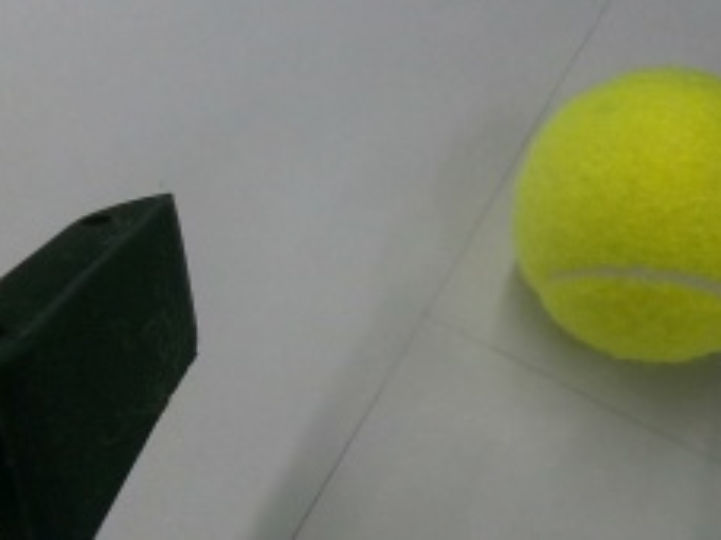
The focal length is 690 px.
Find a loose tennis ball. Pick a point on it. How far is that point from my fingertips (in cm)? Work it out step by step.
Where the fingertips would meet: pixel (480, 259), depth ~ 10.8 cm
Loose tennis ball: pixel (662, 211), depth ~ 13.2 cm
Ahead = object depth - fingertip depth = 13.2 - 10.8 = 2.4 cm
Right of the fingertips ~ 3.6 cm
Down from the fingertips ~ -1.0 cm
Total distance = sqrt(ahead**2 + right**2 + down**2) = sqrt(2.4**2 + 3.6**2 + (-1.0)**2) = 4.4 cm
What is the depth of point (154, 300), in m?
0.08
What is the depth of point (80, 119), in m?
0.19
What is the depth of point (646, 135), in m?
0.14
